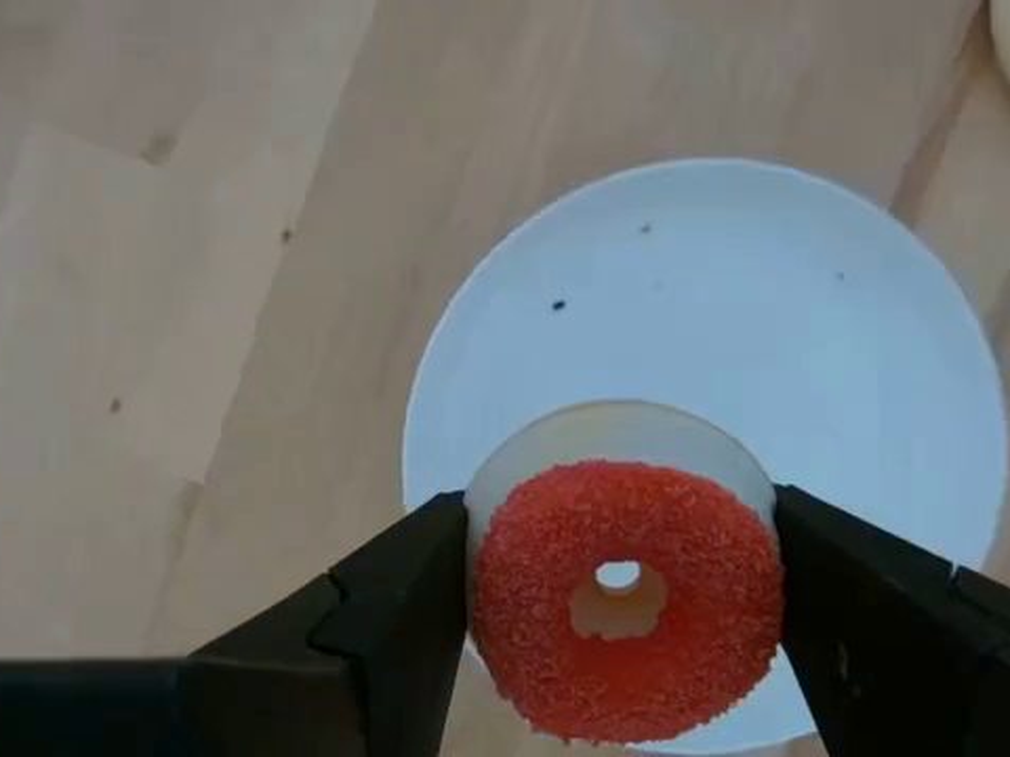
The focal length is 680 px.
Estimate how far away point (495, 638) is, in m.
0.09
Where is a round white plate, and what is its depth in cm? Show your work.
Pixel: (710, 316)
Endpoints: (443, 320), (998, 376)
Size in the image = √((998 − 443)² + (376 − 320)²) = 558 px
Physical size ≈ 17.9 cm
Distance from the camera = focal length × physical size / size in the image = 680 × 17.9 / 558 = 21.8 cm
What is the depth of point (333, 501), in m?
0.24
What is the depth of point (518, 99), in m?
0.23
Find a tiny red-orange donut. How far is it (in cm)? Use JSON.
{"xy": [625, 600], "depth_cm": 9.4}
